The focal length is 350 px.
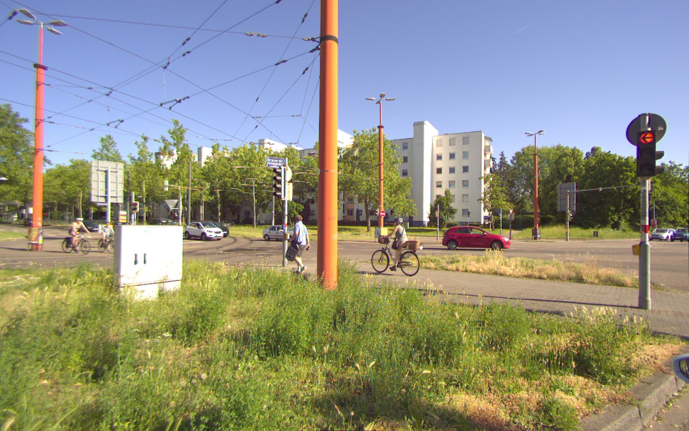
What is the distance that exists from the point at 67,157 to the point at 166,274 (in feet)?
241

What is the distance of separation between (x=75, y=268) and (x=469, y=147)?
2790 inches

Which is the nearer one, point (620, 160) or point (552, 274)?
point (552, 274)

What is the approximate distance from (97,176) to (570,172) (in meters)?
68.8

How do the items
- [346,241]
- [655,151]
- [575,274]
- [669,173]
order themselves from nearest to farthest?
[655,151], [575,274], [346,241], [669,173]

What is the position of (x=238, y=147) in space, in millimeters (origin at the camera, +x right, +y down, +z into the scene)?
(-16225, -10112, 54551)

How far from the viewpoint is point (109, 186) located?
29829mm

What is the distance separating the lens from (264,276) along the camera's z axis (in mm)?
7767

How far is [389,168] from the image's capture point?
62.5 m

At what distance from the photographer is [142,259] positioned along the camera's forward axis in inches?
264

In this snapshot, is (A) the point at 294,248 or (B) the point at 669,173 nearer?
(A) the point at 294,248

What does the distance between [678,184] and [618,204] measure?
19247 mm

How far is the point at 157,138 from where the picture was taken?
1747 inches

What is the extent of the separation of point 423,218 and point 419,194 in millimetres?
4717

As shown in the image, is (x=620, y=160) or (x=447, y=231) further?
(x=620, y=160)

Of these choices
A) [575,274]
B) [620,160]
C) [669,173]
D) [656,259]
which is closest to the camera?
[575,274]

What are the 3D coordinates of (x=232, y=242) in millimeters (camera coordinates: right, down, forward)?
(-8372, 1952, 26378)

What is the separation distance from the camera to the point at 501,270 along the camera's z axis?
1091 cm

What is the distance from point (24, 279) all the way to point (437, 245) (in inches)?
763

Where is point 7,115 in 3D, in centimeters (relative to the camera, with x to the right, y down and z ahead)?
(-5219, -1480, 5517)

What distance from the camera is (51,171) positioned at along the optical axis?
229 feet

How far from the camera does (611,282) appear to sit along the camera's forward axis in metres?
9.08

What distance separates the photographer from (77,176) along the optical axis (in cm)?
6266
